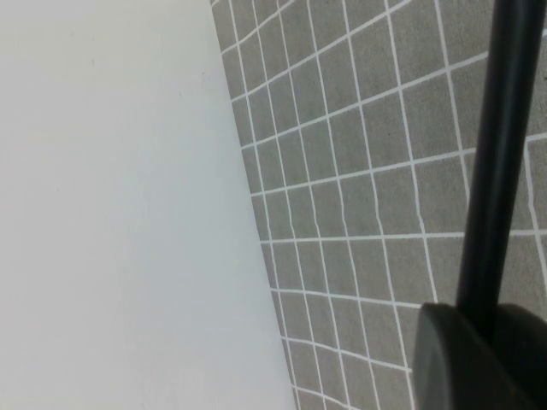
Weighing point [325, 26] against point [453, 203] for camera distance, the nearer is point [453, 203].
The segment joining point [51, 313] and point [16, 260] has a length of 0.052 m.
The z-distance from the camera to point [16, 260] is 0.422 m.
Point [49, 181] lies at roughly 0.439 m from the camera.
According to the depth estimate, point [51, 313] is 0.432 m from the camera.
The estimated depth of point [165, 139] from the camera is 0.491 m.
